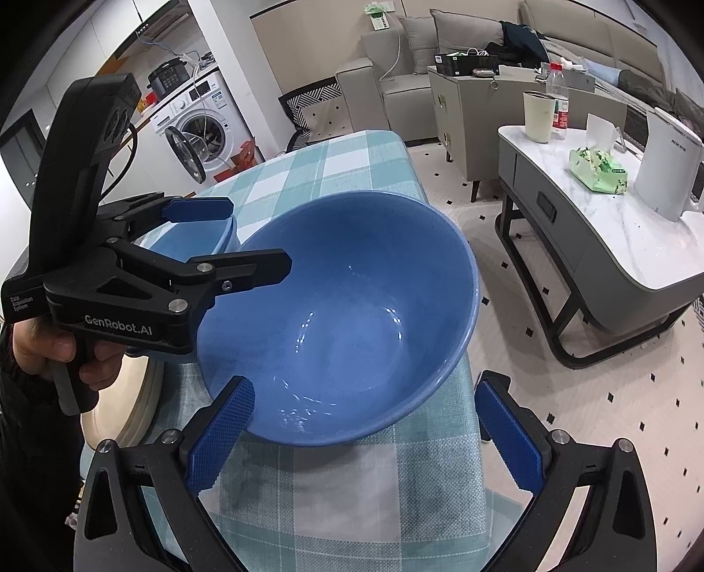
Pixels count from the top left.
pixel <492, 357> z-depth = 60.7 cm
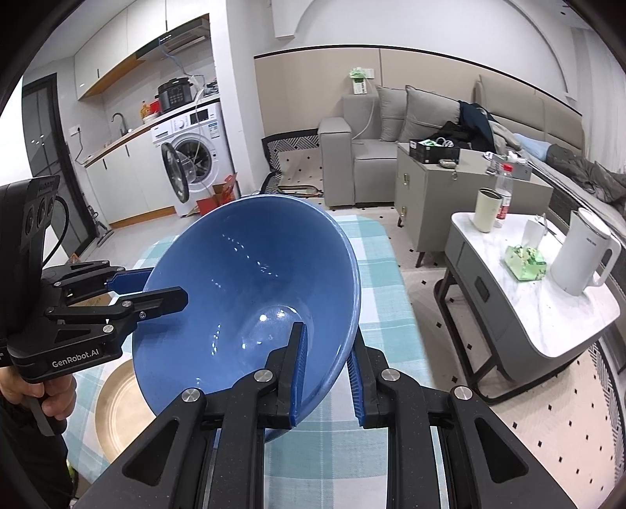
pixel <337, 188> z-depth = 142.7 cm
